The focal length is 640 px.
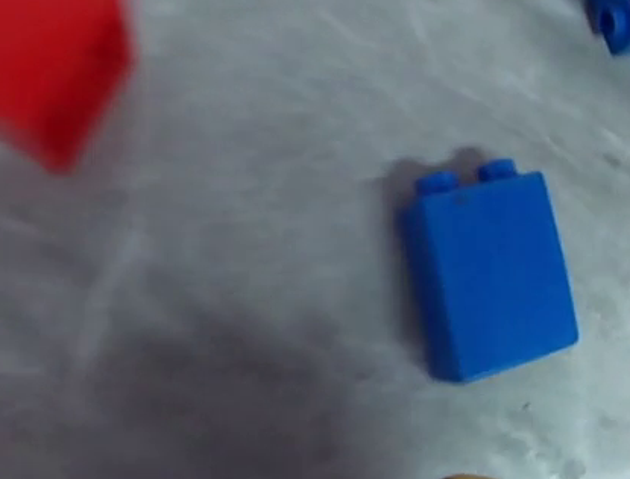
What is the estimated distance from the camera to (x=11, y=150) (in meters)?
0.126

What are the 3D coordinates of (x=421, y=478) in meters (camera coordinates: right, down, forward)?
(0.025, 0.053, 0.134)

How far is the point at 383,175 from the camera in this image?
0.142 meters

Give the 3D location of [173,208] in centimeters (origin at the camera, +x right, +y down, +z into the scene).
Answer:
(-2.9, -0.6, 13.2)

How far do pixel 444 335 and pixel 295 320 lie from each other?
0.103 ft

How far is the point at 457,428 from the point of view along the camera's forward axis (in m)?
0.137

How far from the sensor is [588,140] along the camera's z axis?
15.5 centimetres

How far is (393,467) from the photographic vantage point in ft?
0.436

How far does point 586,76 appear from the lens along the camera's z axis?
159mm

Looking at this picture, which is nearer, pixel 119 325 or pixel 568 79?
pixel 119 325

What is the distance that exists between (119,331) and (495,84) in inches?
4.18

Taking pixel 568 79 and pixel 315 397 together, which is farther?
pixel 568 79

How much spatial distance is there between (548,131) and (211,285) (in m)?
0.092

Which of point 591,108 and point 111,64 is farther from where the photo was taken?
point 591,108

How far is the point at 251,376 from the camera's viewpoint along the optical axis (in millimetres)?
130

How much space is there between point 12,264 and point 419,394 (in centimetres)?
9.2

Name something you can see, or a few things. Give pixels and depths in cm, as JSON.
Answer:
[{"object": "red brick", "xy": [12, 43], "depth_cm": 9.9}]

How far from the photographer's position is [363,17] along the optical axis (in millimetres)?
147
